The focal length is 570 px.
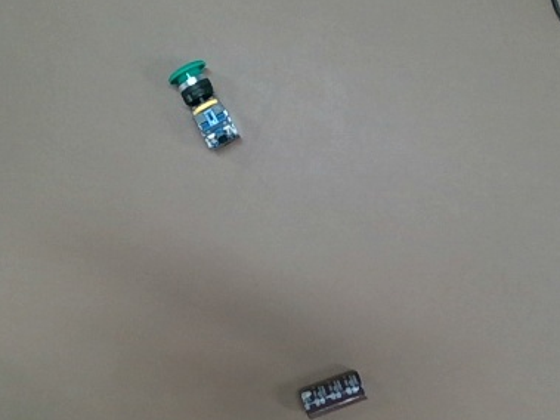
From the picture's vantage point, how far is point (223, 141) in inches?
21.30

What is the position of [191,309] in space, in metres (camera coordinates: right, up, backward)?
(-0.089, -0.100, -0.568)

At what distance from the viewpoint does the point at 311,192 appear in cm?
56.4

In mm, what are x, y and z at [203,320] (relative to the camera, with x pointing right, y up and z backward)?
(-77, -111, -568)

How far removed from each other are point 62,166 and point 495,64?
0.431m

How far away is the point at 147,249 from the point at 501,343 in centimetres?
37.0

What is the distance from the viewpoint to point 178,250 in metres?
0.565

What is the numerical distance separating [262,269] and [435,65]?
0.259m

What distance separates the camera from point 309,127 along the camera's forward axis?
1.841ft

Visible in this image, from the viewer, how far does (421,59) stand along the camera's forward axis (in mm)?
559

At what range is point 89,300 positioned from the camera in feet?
1.857

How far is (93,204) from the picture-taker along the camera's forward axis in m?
0.562

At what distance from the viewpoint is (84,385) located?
1.869 feet

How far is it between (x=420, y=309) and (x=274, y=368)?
0.159 meters

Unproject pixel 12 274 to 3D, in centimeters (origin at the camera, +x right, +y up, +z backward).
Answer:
(-26.7, -6.4, -56.4)

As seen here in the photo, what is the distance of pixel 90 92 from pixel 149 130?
0.067 metres

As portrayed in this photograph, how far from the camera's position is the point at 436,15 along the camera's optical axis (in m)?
0.558

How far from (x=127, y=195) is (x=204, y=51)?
0.519 ft
